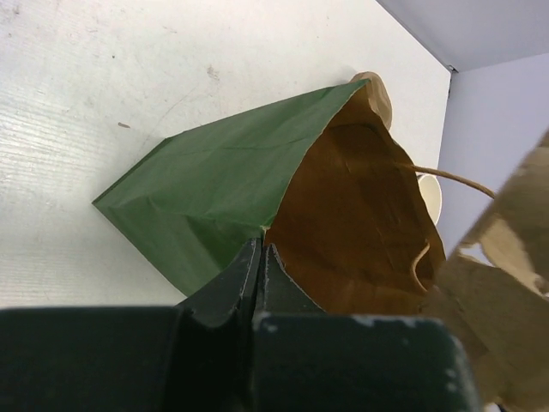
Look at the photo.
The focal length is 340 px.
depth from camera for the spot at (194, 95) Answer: 403 mm
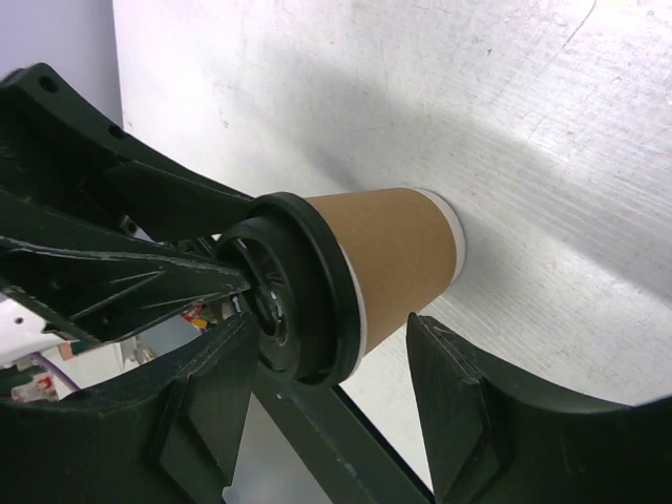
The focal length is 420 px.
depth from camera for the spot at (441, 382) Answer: 100 mm
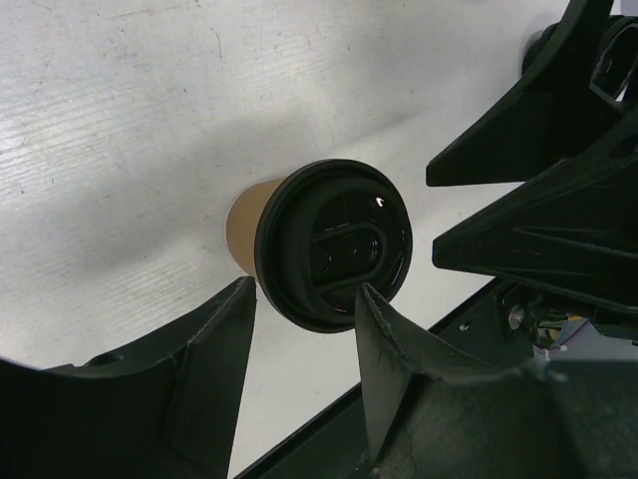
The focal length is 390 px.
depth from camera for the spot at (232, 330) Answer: 115 mm
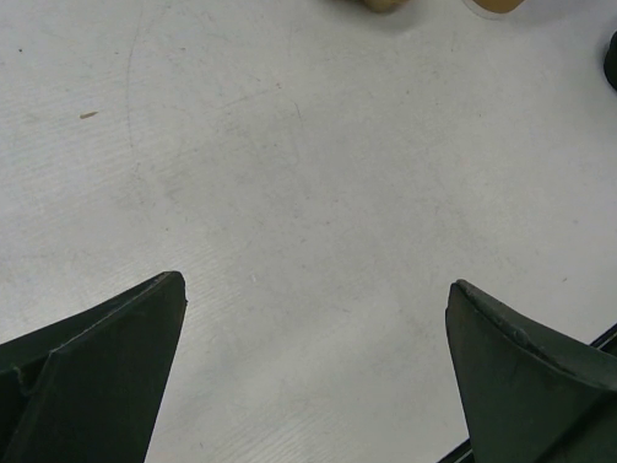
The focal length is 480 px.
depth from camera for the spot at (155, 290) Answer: 129 mm
